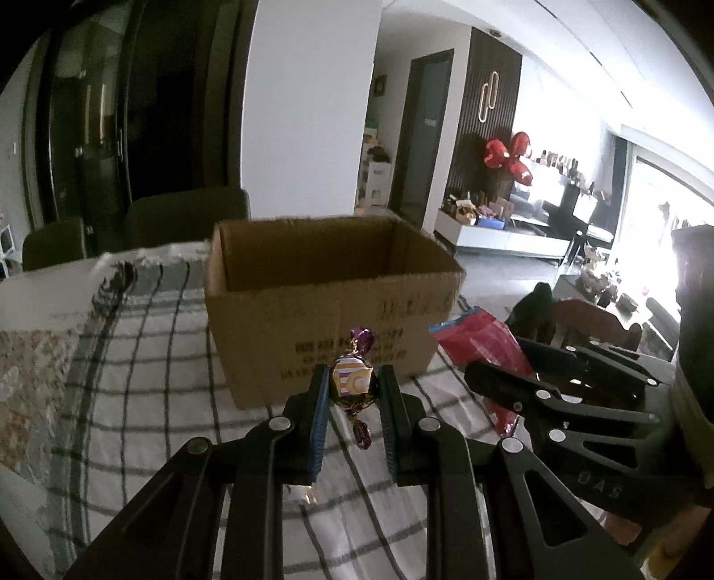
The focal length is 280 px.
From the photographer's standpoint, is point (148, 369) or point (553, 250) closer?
point (148, 369)

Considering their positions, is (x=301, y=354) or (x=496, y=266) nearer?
(x=301, y=354)

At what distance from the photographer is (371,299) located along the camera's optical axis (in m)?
0.22

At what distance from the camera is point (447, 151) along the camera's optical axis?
7.014ft

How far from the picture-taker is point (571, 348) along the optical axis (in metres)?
0.13

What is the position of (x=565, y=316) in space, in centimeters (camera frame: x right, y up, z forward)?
(42.1, -2.5, 42.9)

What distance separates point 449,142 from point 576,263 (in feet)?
8.40

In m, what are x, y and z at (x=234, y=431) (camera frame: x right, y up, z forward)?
(-0.121, -0.129, 0.236)

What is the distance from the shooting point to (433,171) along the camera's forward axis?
2437 mm

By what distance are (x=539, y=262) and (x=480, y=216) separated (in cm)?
145.9

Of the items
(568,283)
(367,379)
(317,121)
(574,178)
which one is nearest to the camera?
(367,379)

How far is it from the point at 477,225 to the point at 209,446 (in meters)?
2.42

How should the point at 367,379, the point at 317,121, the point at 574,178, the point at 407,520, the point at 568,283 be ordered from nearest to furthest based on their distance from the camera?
the point at 367,379, the point at 407,520, the point at 317,121, the point at 568,283, the point at 574,178

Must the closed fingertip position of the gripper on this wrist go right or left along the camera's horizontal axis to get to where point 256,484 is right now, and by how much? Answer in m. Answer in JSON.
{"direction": "left", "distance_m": 0.022}

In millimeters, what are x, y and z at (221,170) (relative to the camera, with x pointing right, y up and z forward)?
(-676, 678, 1167)

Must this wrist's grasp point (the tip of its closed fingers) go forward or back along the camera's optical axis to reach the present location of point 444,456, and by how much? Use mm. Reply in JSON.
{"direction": "back", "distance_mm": 70}

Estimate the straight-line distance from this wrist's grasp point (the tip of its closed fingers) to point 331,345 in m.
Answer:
0.11

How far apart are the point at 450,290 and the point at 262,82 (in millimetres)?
1267

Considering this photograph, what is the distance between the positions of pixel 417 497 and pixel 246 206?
0.67 meters

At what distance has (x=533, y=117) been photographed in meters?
1.90

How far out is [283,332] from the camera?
207 millimetres

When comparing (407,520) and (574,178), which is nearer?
(407,520)

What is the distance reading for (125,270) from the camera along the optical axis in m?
0.42

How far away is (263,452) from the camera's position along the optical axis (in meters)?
0.06

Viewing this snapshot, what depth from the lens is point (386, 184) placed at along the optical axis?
3348 millimetres

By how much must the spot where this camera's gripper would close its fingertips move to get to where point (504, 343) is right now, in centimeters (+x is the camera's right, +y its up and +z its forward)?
(8.8, 1.2, 1.1)

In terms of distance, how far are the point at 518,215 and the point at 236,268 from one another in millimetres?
3090
